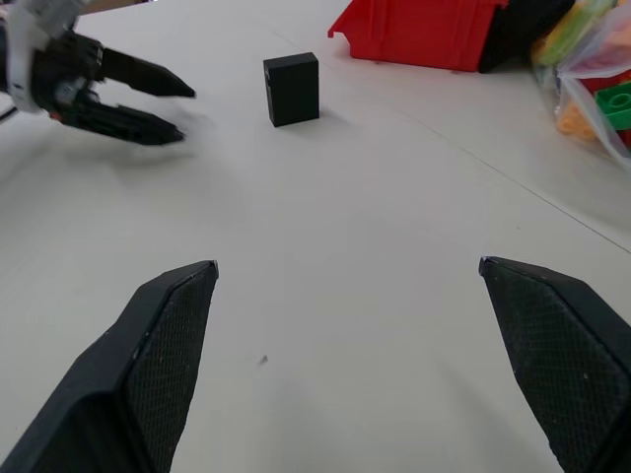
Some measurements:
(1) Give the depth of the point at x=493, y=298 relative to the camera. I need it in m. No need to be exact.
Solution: about 0.10 meters
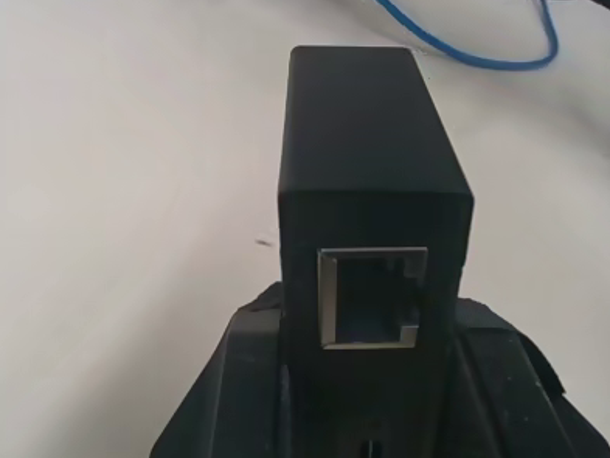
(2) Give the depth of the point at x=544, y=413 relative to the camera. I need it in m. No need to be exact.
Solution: about 0.06 meters
